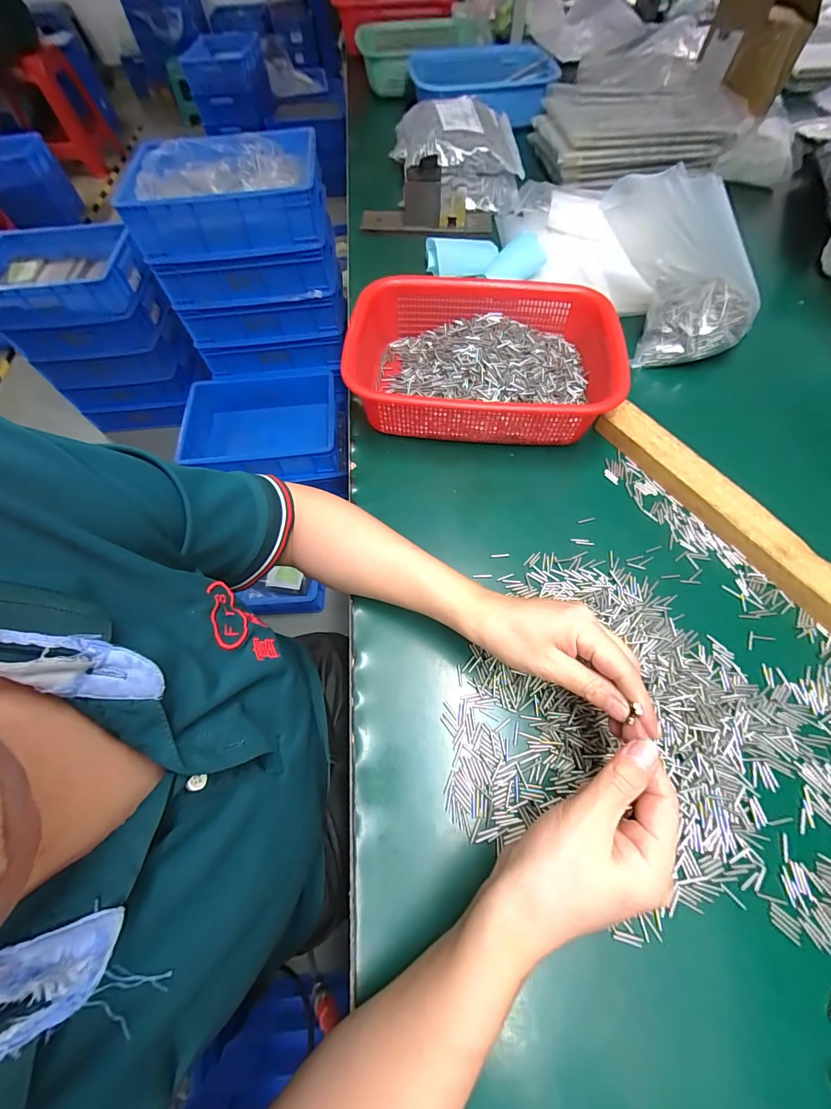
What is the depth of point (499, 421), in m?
0.420
